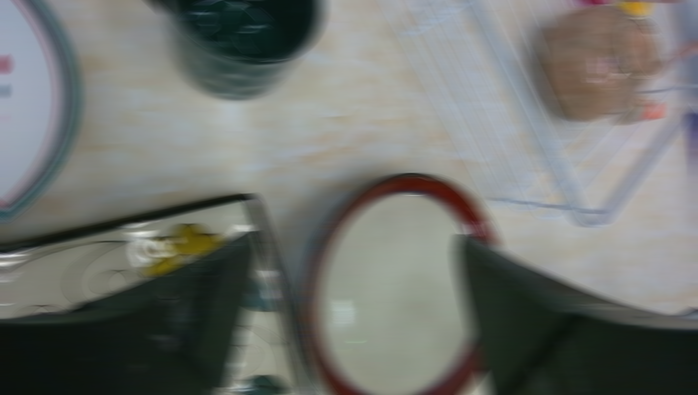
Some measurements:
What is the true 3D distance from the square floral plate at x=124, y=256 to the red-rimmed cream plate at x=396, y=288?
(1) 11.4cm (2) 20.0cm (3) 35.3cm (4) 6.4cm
2

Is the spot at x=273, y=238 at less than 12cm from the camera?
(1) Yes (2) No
2

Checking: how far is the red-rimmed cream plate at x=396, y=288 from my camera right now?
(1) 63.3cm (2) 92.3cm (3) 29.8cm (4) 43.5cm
3

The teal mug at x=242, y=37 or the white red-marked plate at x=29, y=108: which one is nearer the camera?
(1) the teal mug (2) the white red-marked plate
2

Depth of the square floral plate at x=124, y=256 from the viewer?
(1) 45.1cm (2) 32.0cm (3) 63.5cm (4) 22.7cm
4

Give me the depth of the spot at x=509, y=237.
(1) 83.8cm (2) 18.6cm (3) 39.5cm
3

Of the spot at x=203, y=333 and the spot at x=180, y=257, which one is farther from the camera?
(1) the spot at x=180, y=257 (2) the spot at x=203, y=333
1

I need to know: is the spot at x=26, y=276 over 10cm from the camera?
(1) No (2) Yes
2

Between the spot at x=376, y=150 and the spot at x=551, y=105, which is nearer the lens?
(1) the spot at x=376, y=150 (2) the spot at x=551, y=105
1

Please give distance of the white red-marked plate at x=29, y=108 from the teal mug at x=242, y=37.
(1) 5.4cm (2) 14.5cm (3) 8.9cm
2

